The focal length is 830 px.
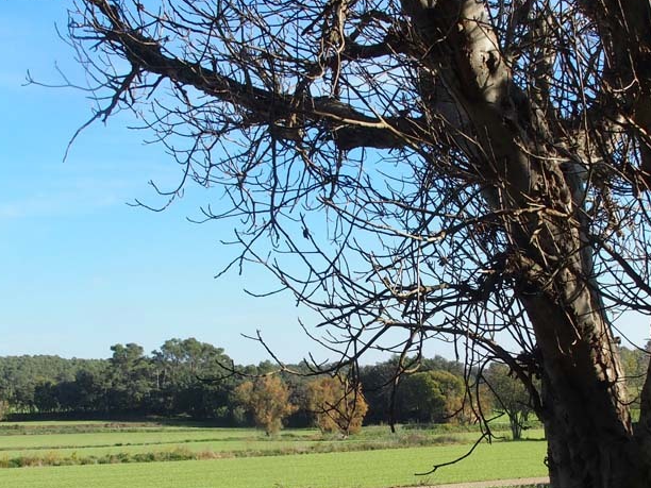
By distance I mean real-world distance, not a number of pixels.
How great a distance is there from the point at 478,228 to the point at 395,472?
4020cm

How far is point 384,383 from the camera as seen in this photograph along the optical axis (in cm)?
476

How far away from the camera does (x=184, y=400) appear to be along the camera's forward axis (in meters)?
49.4

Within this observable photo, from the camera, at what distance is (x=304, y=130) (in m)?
5.96

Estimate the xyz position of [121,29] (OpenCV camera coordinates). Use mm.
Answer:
(-1388, -1462, 6047)

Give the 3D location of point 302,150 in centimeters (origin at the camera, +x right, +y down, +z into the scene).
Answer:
(-13, -56, 519)

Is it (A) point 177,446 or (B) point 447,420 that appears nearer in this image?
(B) point 447,420

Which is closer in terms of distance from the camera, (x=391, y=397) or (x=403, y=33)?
(x=391, y=397)

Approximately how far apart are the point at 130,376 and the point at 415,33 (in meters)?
73.9

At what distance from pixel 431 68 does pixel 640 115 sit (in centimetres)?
132

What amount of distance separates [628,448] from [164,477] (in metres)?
43.7

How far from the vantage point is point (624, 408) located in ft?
17.6

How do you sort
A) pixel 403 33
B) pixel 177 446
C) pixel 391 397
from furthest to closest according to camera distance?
pixel 177 446, pixel 403 33, pixel 391 397

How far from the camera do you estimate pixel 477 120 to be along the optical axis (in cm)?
517

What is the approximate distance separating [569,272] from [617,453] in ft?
4.29

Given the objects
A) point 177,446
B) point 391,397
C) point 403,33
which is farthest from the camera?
point 177,446

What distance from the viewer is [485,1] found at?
567cm

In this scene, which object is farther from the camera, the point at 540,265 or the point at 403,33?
the point at 403,33

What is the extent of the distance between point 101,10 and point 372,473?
3843 cm

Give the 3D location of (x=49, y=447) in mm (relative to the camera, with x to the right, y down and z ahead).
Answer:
(-23321, 17310, 71344)

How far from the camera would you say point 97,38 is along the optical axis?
21.8ft

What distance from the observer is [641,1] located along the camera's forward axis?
5.01 metres

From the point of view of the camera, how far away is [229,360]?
19.0 ft
